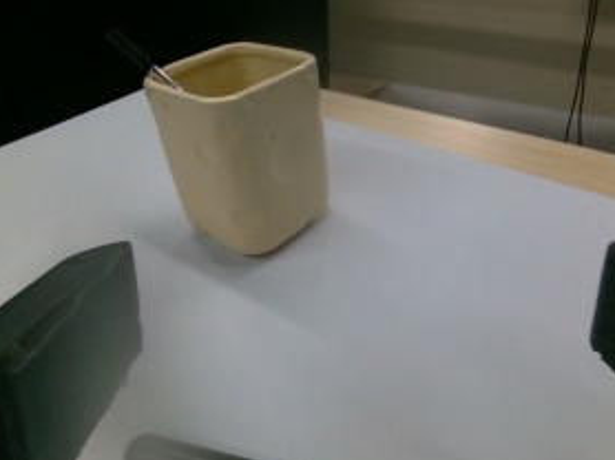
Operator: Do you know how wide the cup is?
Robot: 9.8 cm
